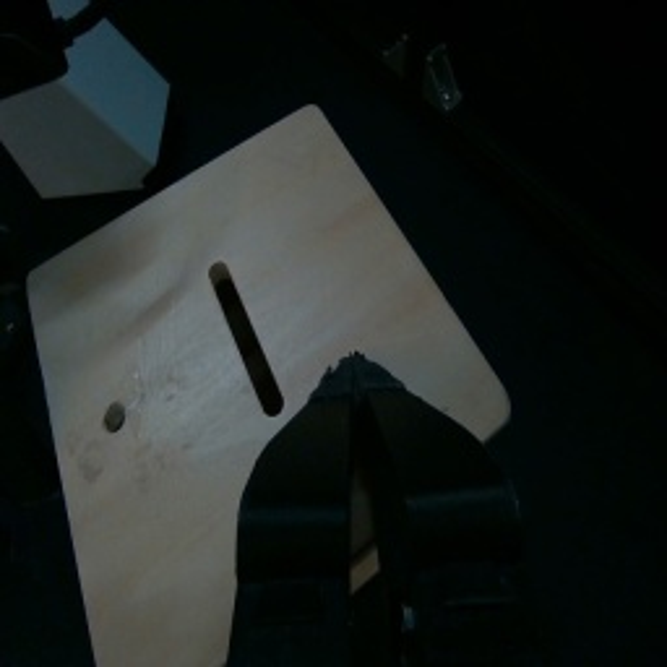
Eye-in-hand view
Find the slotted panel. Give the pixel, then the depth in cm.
(235,392), 15.0 cm
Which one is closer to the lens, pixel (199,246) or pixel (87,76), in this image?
It looks like pixel (199,246) is nearer.
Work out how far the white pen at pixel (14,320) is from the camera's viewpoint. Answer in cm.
This image doesn't seem to have a white pen in it.
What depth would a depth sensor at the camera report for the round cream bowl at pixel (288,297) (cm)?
I can't find the round cream bowl in this picture.
